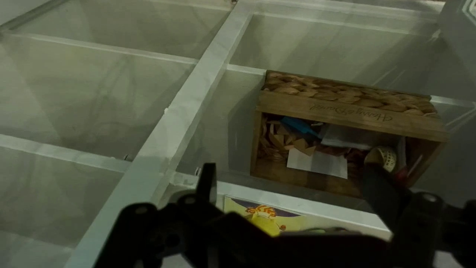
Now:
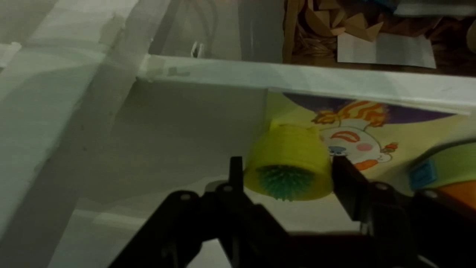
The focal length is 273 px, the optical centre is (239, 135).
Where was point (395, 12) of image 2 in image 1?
[321, 142]
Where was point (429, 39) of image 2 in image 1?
[346, 159]
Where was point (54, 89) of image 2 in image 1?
[142, 190]
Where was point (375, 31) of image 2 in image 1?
[312, 150]
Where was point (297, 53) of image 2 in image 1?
[262, 158]
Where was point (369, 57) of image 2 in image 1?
[306, 166]
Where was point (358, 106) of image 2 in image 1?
[263, 207]
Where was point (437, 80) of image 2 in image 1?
[296, 200]
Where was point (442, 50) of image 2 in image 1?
[353, 167]
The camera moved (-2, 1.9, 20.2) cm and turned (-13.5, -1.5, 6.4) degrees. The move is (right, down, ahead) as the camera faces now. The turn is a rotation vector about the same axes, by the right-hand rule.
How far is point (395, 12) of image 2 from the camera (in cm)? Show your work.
Same point in image 1: (321, 142)
Lens distortion: small
Corrected for the turn = (321, 142) rotated by (13.5, 1.5, -6.4) degrees = (328, 67)
Parallax in x = 328 − 395 = -67 px
Pixels from centre = 328 − 239 = 89 px
Depth = (focal length × move right − pixels from centre × move ahead) / parallax = (273 × (-2) − 89 × 20.2) / (-67) = (-546 − 1797.8) / (-67) = -2343.8 / (-67) = 35.0 cm
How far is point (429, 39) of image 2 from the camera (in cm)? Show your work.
Same point in image 1: (346, 159)
Lens distortion: small
Corrected for the turn = (346, 159) rotated by (13.5, 1.5, -6.4) degrees = (354, 81)
Parallax in x = 354 − 429 = -75 px
Pixels from centre = 354 − 239 = 115 px
Depth = (focal length × move right − pixels from centre × move ahead) / parallax = (273 × (-2) − 115 × 20.2) / (-75) = (-546 − 2323) / (-75) = -2869 / (-75) = 38.3 cm
